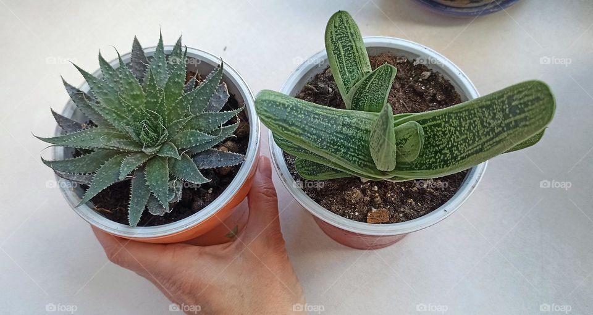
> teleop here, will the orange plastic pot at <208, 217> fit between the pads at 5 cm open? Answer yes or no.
No
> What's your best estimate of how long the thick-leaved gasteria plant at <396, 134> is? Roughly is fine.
Approximately 13 cm
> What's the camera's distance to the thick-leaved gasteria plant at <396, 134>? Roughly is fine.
Approximately 24 cm
